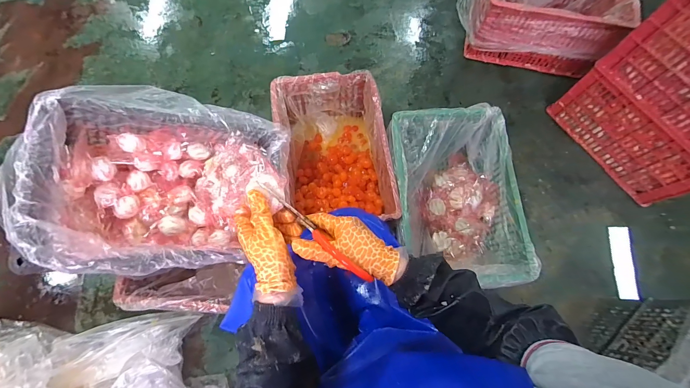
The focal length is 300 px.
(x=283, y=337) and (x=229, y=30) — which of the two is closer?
(x=283, y=337)

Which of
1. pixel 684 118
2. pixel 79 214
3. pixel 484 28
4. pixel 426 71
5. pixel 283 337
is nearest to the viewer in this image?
pixel 283 337

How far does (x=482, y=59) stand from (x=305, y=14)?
0.71 meters

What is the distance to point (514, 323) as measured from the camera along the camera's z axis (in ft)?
1.17

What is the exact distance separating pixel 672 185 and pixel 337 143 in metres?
0.94

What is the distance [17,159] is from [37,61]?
3.367ft

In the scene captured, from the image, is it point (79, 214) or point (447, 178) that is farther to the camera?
point (447, 178)

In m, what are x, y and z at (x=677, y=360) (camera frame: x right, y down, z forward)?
(0.405, 0.203, 0.371)

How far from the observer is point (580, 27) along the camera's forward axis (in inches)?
34.77

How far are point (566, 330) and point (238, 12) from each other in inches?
56.18

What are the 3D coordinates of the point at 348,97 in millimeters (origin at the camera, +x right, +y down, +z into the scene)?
(11, -310, 974)

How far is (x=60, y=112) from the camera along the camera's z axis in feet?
1.71

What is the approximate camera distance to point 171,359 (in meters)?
0.80

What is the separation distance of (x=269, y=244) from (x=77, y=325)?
932 mm

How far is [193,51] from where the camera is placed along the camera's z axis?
46.79 inches

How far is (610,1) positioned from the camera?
3.033 ft

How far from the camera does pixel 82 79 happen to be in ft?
3.74

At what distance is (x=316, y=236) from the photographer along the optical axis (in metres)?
0.41

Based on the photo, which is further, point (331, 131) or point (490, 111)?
point (331, 131)

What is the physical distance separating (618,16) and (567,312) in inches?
34.75

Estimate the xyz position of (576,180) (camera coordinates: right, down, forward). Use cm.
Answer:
(78.1, -4.7, 102.8)

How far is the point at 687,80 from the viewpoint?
2.066 ft

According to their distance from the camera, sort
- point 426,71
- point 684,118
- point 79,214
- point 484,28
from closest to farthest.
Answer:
point 79,214
point 684,118
point 484,28
point 426,71
